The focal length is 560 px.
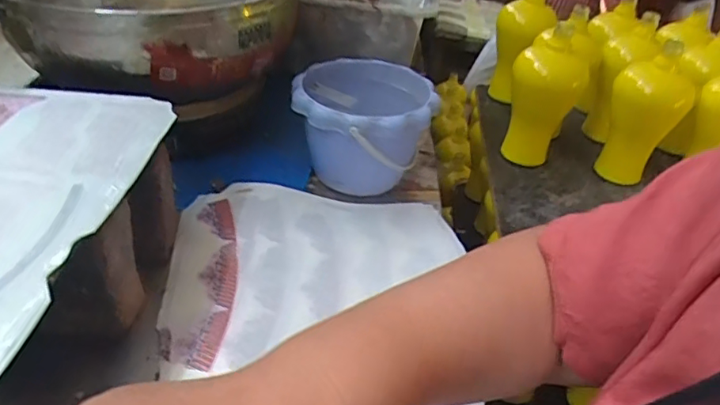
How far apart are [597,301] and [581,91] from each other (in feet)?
2.065

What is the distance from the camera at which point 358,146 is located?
0.563m

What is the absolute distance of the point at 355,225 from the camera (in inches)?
23.22

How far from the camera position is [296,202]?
23.56 inches

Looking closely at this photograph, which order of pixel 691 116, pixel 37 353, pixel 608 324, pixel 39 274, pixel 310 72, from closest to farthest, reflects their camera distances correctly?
pixel 608 324, pixel 39 274, pixel 37 353, pixel 310 72, pixel 691 116

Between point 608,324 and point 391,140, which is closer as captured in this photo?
point 608,324

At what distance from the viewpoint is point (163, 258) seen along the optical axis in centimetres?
51.9

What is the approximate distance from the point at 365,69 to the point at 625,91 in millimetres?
400

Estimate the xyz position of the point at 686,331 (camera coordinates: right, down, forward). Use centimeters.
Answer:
(13.7, 5.4, 23.7)

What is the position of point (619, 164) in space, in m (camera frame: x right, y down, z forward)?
(0.385, -0.057, 0.837)

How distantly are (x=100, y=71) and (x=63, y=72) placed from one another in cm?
4.4

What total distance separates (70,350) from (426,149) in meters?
0.473

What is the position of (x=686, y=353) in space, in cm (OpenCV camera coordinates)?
(13.7, 6.3, 23.7)

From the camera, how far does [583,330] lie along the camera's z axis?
300 millimetres

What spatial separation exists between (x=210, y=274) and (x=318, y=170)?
18.7 cm

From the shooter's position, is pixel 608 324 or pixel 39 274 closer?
pixel 608 324

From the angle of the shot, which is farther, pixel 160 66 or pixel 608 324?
pixel 160 66

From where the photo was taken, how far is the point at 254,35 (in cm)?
55.4

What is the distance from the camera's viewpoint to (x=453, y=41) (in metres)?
2.521

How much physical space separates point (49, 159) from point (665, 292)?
40.7cm

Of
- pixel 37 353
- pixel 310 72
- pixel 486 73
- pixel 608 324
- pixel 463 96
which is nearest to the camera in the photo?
pixel 608 324

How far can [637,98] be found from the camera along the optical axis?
795 mm

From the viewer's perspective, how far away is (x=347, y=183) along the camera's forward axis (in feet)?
2.080
